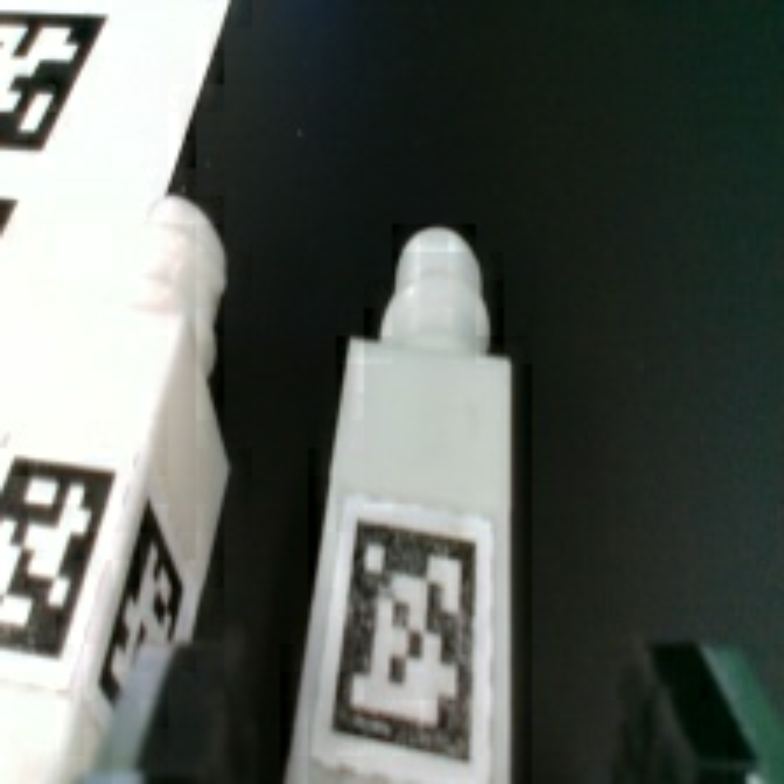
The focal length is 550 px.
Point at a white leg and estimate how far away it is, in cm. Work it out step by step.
Pixel: (428, 526)
Opposite edges: (325, 503), (511, 512)
Span in pixels = sqrt((511 - 325)**2 + (512 - 503)**2) = 186 px
Real span ~ 3.0 cm
Distance = focal length * real span / span in pixels = 550 * 3.0 / 186 = 8.9 cm
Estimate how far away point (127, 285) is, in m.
0.118
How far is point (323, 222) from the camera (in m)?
0.161
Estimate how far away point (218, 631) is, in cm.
11.5
